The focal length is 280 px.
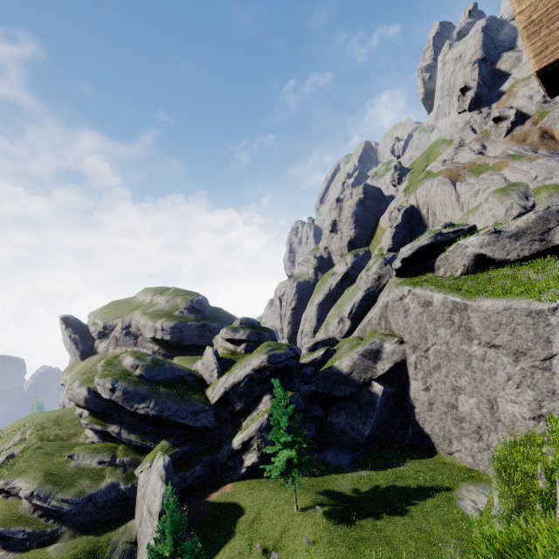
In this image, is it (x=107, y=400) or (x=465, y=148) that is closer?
(x=107, y=400)

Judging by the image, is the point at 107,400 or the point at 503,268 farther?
the point at 107,400

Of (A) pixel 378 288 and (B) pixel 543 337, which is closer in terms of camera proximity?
(B) pixel 543 337

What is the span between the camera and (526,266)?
86.9ft

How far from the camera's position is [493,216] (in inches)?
1543

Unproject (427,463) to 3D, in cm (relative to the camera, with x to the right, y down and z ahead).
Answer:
(1490, 1850, 2812)

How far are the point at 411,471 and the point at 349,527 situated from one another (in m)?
9.43

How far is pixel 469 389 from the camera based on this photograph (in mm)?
25031

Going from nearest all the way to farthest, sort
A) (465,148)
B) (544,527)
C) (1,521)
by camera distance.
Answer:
(544,527) < (1,521) < (465,148)

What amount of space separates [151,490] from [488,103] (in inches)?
4039

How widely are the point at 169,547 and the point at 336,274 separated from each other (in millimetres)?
59197

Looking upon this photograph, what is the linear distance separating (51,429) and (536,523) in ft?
166

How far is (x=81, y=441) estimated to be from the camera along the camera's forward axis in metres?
35.4

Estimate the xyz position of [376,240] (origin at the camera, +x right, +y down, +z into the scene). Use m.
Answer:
(24.76, -9.88, 71.06)

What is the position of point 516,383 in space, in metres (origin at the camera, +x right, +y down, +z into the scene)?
(17.92, 7.89, 21.12)

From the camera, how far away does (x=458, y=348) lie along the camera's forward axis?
25.8 meters

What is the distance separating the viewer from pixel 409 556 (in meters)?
17.9

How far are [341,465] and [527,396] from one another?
18933 mm

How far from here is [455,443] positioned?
1084 inches

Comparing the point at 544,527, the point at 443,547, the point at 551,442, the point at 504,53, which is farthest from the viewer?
the point at 504,53

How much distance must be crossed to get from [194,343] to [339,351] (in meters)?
32.5

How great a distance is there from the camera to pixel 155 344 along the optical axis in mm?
59188

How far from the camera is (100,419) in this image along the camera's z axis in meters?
33.4
